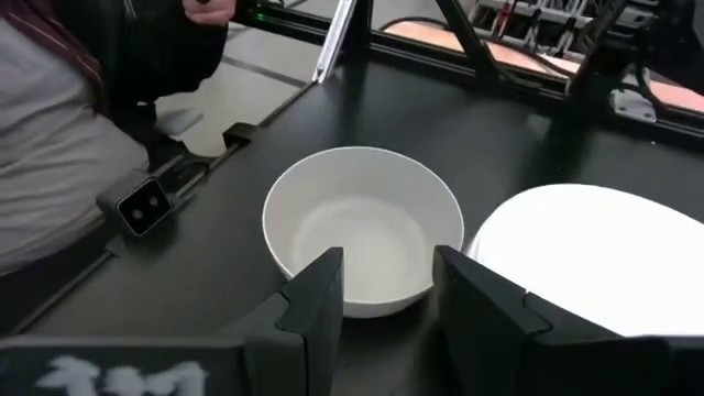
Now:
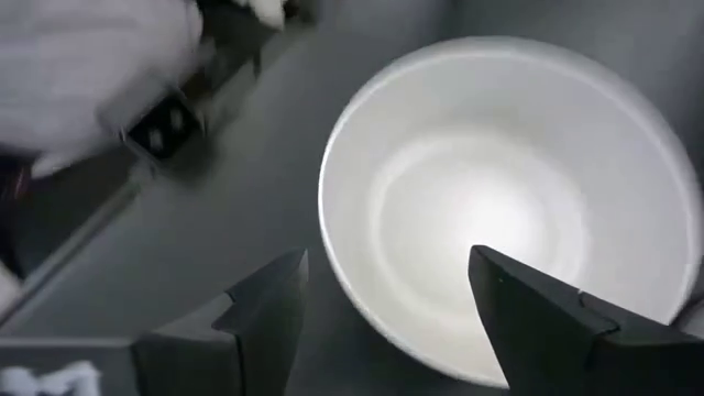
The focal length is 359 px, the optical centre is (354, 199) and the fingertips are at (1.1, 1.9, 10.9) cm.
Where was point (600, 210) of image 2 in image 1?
[430, 234]
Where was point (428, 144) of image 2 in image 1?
[330, 206]
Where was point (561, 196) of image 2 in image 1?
[409, 230]
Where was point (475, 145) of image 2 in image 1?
[359, 205]
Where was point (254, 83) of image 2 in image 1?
[205, 181]
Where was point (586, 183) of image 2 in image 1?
[421, 220]
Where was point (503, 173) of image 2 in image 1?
[376, 220]
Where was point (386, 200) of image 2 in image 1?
[306, 244]
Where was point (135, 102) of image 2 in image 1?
[126, 186]
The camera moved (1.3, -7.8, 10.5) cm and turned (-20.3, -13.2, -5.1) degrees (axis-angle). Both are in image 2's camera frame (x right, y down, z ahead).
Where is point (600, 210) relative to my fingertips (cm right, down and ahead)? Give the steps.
Same point in image 1: (430, 234)
Lens distortion: small
Corrected for the turn = (430, 234) rotated by (20.3, 13.2, 5.1) degrees = (529, 113)
Parallax in y = 113 - 210 = -97 px
Pixels from centre = 113 - 199 = -86 px
Depth = (focal length · move down - pixels from centre · move ahead) / parallax = (359 · (-7.8) - (-86) · 10.5) / (-97) = (-2800.2 - (-903)) / (-97) = -1897.2 / (-97) = 19.6 cm
Right of the camera ≈ 13.6 cm
Down from the camera ≈ 0.6 cm
From the fingertips = (right, down, depth) - fingertips = (13.6, 0.6, 19.6) - (1.1, 1.9, 10.9) = (12.5, -1.3, 8.7) cm
Between the fingers? no
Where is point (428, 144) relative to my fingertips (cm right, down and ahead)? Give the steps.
Same point in image 1: (330, 206)
Lens distortion: small
Corrected for the turn = (330, 206) rotated by (20.3, 13.2, 5.1) degrees = (421, 74)
Parallax in y = 74 - 144 = -70 px
Pixels from centre = 74 - 199 = -125 px
Depth = (focal length · move down - pixels from centre · move ahead) / parallax = (359 · (-7.8) - (-125) · 10.5) / (-70) = (-2800.2 - (-1312.5)) / (-70) = -1487.7 / (-70) = 21.3 cm
Right of the camera = (x - centre x) · depth / focal length = (428 - 354) · 21.3 / 359 = 4.4 cm
Down from the camera = (y - centre y) · depth / focal length = (144 - 199) · 21.3 / 359 = -3.3 cm
From the fingertips = (right, down, depth) - fingertips = (4.4, -3.3, 21.3) - (1.1, 1.9, 10.9) = (3.3, -5.2, 10.4) cm
Between the fingers? no
